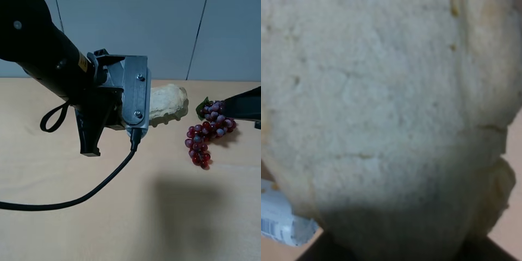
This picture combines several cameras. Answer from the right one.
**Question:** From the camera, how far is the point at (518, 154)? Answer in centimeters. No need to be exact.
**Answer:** 27 cm

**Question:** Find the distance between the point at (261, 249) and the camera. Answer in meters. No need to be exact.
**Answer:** 0.38 m

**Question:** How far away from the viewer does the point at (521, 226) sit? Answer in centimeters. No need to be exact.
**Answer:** 28 cm

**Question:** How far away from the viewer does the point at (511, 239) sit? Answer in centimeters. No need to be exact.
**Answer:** 29 cm

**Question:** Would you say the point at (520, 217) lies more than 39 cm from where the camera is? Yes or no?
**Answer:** no

